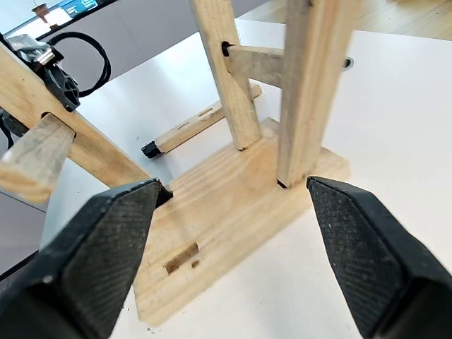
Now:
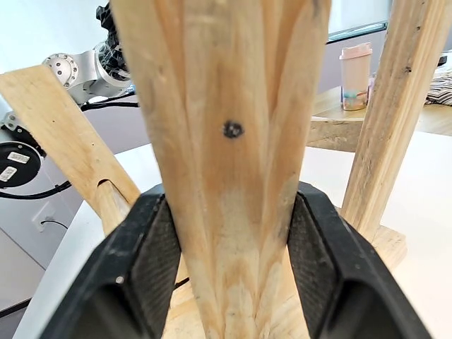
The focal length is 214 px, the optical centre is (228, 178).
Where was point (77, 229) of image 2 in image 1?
[60, 181]
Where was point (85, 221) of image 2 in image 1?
[66, 173]
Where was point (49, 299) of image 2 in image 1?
hidden
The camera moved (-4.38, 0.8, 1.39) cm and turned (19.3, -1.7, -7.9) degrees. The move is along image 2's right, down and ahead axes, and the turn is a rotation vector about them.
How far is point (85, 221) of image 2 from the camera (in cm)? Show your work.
Match in image 1: (66, 173)
Lens distortion: small
Without the rotation = (66, 173) rotated by (-19.3, 1.7, 7.9) degrees = (68, 224)
Disparity in x = 68 - 85 = -17 px
Pixels from centre = 68 - 228 = -160 px
Depth = (focal length * move right - pixels from centre * move ahead) / disparity = (214 * (-4.38) - (-160) * 1.39) / (-17) = (-937.32 - (-222.4)) / (-17) = -714.92 / (-17) = 42.1 cm
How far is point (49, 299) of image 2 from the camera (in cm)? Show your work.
Match in image 1: hidden, so can't triangulate
Depth ≈ 26.4 cm
